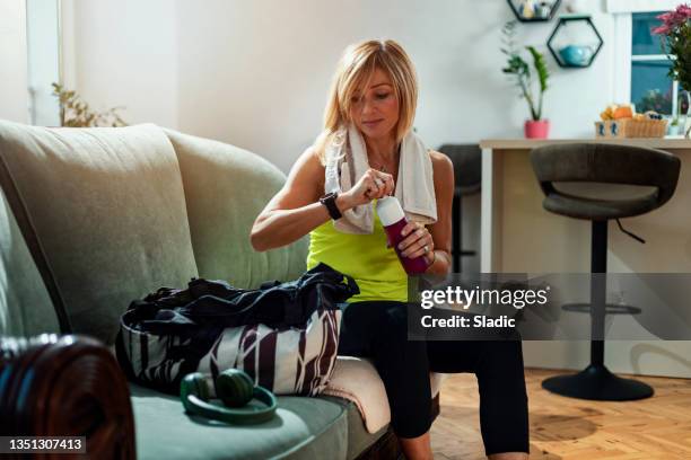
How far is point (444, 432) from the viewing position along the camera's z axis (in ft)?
8.95

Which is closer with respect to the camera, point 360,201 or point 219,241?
point 360,201

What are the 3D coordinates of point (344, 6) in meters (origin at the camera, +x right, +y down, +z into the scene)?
(0.00, -1.44, 5.81)

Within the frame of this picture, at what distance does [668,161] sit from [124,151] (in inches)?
74.2

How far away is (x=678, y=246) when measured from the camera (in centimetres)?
346

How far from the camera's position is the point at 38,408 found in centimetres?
98

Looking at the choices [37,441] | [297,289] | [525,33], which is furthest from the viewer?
[525,33]

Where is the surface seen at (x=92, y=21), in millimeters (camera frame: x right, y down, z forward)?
(-1518, -1247, 5434)

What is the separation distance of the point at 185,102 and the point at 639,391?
372cm

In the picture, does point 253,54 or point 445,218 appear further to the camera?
point 253,54

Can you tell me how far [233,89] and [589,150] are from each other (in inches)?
131

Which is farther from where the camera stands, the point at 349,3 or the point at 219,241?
the point at 349,3

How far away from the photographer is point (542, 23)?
5562 millimetres

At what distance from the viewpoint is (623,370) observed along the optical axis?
3.54m

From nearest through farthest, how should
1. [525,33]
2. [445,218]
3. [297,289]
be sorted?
1. [297,289]
2. [445,218]
3. [525,33]

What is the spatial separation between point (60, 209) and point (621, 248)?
239cm

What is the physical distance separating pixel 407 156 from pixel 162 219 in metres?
0.61

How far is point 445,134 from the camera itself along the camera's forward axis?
5711 millimetres

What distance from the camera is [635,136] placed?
3447 mm

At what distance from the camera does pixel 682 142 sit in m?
3.25

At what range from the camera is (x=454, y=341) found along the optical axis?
200 cm

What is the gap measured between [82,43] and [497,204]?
3030mm

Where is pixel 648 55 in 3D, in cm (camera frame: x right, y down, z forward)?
(186, -107, 557)
